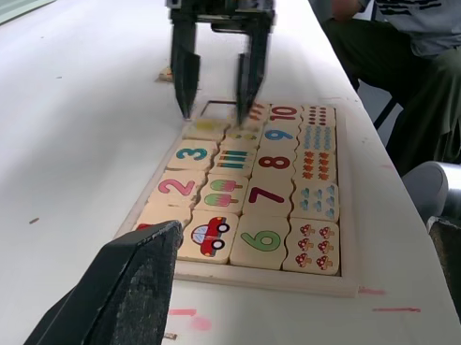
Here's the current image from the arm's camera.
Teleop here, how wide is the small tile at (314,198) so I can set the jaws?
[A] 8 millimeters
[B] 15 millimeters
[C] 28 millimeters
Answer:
[C] 28 millimeters
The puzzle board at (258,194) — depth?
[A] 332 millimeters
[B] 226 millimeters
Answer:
[B] 226 millimeters
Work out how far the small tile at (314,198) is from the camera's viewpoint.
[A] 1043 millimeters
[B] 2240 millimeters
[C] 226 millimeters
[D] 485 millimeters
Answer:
[C] 226 millimeters
